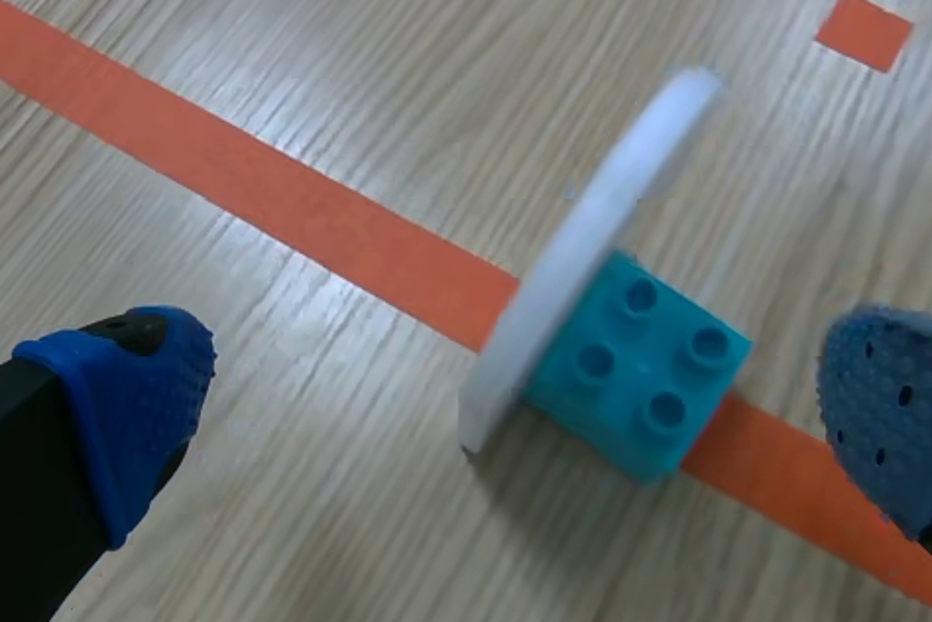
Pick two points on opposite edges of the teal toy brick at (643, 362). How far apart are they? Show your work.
Actual size: about 3.4 cm
Opposite edges: (588, 442), (687, 299)
Size in pixels = sqrt((687 - 588)^2 + (442 - 299)^2) = 174 px
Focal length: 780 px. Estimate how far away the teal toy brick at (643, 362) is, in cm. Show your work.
Distance from the camera = focal length * actual size / size in pixels = 780 * 3.4 / 174 = 15.2 cm
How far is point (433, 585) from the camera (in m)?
0.157
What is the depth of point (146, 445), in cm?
9.7
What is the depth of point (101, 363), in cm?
8.7
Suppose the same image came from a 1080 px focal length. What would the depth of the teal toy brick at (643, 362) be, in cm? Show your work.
Distance from the camera = focal length * actual size / size in pixels = 1080 * 3.4 / 174 = 21.1 cm
